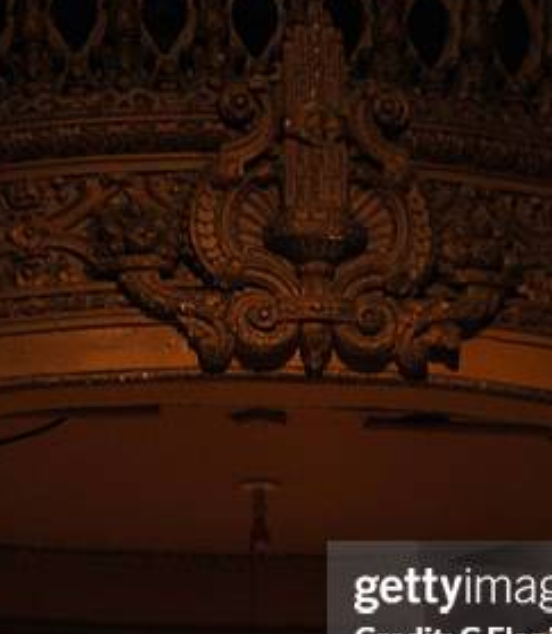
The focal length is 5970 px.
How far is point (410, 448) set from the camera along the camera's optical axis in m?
15.2

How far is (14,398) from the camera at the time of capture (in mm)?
12910

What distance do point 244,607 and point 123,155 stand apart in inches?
176

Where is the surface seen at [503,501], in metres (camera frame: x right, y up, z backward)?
(0.62, -0.50, -16.18)

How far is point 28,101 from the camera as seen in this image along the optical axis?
13079 mm

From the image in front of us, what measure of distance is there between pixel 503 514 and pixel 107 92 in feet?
12.0

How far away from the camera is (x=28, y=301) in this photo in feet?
42.3

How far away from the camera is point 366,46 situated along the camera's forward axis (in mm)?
13221

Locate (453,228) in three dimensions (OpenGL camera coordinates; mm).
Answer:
(390, 195, -13155)

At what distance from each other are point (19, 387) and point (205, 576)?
459cm

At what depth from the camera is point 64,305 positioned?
12891 mm

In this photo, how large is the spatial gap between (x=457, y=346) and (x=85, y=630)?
4.31 m

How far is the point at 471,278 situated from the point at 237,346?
23.1 inches

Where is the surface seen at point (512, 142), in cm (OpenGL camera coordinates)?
(52, 39, -1323)

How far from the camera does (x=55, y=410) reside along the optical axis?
520 inches

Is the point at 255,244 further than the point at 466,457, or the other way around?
the point at 466,457

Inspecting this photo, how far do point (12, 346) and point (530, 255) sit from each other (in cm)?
121

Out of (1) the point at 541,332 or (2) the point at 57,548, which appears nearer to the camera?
(1) the point at 541,332

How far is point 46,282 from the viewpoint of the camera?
12.9 metres

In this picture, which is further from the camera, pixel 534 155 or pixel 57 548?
pixel 57 548

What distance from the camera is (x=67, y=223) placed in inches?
514
